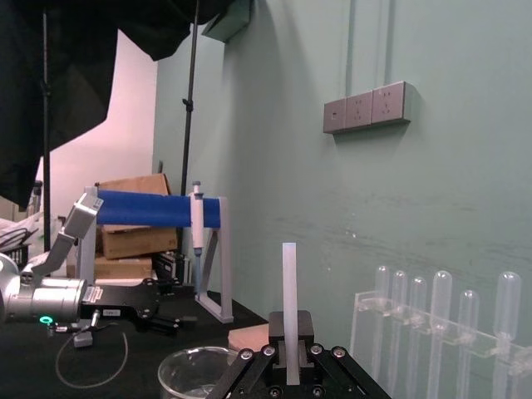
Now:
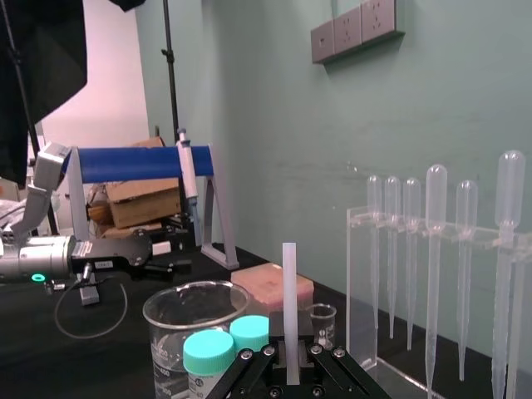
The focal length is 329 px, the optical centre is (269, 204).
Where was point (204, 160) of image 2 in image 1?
[213, 212]
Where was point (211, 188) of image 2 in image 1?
[215, 239]
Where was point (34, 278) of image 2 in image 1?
[42, 319]
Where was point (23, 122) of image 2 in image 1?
[38, 148]
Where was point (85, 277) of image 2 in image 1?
[93, 324]
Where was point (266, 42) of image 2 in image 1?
[280, 105]
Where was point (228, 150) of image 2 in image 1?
[230, 196]
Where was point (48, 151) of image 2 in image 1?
[84, 203]
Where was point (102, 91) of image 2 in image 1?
[114, 123]
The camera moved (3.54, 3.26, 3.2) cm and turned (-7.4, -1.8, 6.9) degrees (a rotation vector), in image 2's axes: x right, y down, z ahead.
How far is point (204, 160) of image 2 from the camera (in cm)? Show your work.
Match in image 1: (213, 212)
Lens distortion: small
With the camera's turn undone = (213, 212) rotated by (7.4, 1.8, -6.9) degrees = (222, 176)
Shift in x = 222 - 204 = 18 px
Pixels from centre = 222 - 269 = -47 px
Depth = (focal length * move right - pixels from centre * move ahead) / shift = (329 * 3.54 - (-47) * 3.2) / 18 = (1164.66 - (-150.4)) / 18 = 1315.06 / 18 = 73.1 cm
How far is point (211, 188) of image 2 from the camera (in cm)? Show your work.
Match in image 1: (215, 239)
Lens distortion: small
With the camera's turn undone = (215, 239) rotated by (7.4, 1.8, -6.9) degrees = (228, 202)
Shift in x = 228 - 211 = 17 px
Pixels from centre = 228 - 269 = -41 px
Depth = (focal length * move right - pixels from centre * move ahead) / shift = (329 * 3.54 - (-41) * 3.2) / 17 = (1164.66 - (-131.2)) / 17 = 1295.86 / 17 = 76.2 cm
